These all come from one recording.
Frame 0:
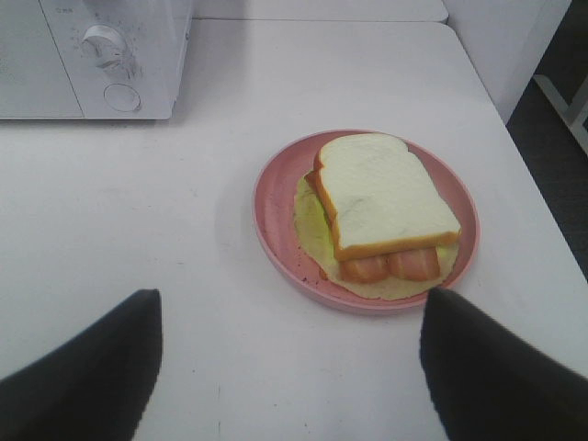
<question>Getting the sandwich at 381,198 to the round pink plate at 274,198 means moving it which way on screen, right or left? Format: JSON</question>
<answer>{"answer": "left"}</answer>
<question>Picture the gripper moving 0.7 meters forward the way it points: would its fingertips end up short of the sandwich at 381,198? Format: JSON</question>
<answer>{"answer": false}</answer>
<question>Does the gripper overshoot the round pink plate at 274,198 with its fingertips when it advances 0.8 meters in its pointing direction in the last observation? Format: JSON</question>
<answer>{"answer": true}</answer>
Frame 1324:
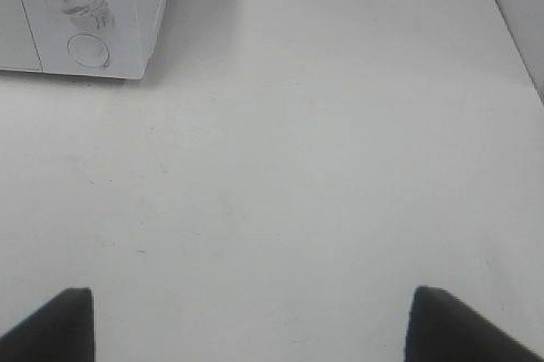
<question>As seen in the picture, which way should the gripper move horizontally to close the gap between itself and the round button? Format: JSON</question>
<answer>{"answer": "left"}</answer>
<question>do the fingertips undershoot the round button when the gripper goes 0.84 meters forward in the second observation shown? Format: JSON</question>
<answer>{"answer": false}</answer>
